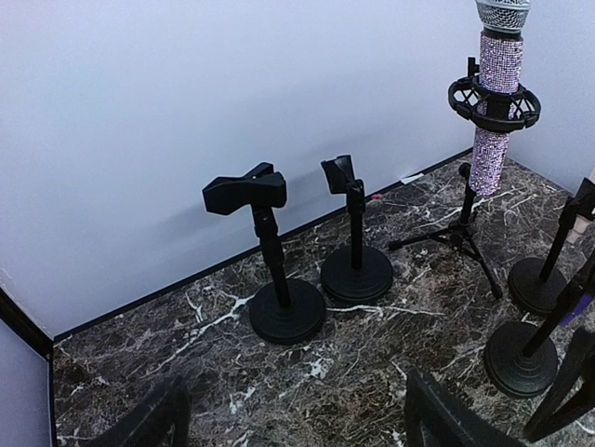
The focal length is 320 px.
1. Is nudging the sparkly silver microphone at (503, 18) to the left in the camera frame the way to close the gap between it and the gripper?
yes
2. If this image were rotated 180 degrees, which side of the gripper would the sparkly silver microphone be on, left or right?
left
